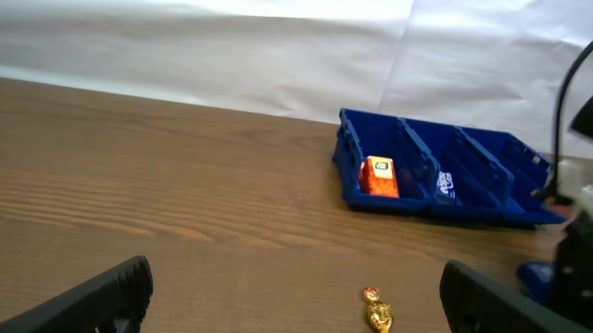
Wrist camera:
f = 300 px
<question>sideways and vertical correction to aim the gripper at the gold candy at pixel (376,310)?</question>
<answer>To aim the arm at the gold candy at pixel (376,310), jog it 6.9 cm right and 15.5 cm down.</answer>
<question>How far would the fingers have to move in a straight line to touch the orange candy at pixel (380,176)?</question>
<answer>The straight-line distance between the gripper tips and the orange candy at pixel (380,176) is 31.8 cm.</answer>
<question>How far forward until the jaws are level with the tray at pixel (389,203)?</question>
<answer>The axial distance from the jaws to the tray at pixel (389,203) is 25.1 cm.</answer>
